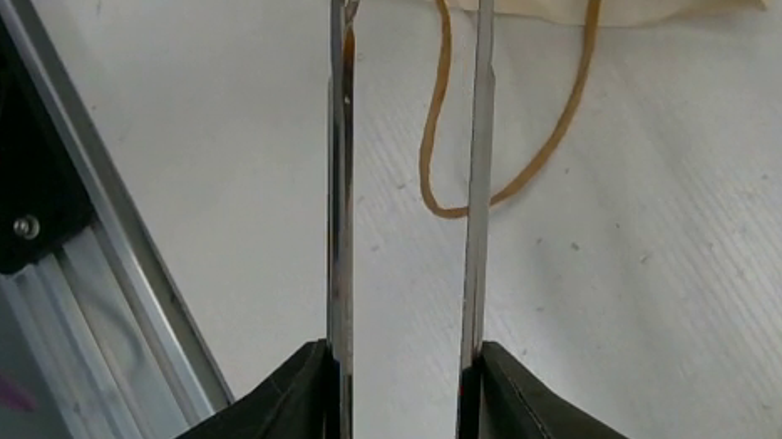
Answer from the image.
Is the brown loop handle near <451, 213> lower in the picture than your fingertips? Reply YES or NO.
NO.
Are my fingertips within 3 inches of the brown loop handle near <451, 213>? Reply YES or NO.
NO.
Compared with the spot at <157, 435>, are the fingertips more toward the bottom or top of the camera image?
Top.
